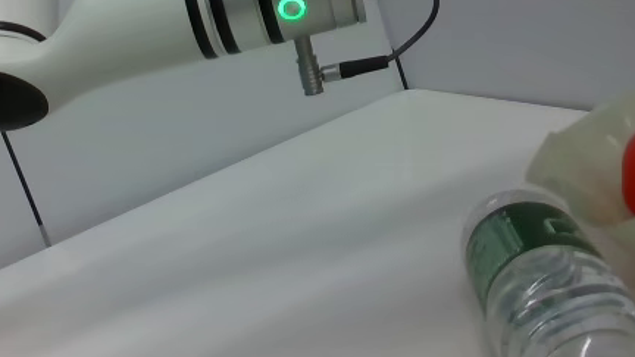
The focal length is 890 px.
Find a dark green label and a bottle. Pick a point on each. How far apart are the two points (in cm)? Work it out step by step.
Dark green label: pixel (519, 228), depth ≈ 40.9 cm
Bottle: pixel (568, 338), depth ≈ 34.0 cm
Difference in the image plane ≈ 2.9 cm
Depth difference = 40.9 - 34.0 = 6.9 cm
Straight-line distance = √(difference in the image plane² + depth difference²) = √(2.9² + 6.9²) = 7.5 cm
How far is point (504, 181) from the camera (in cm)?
62.5
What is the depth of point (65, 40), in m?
0.431
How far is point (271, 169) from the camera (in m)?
0.826
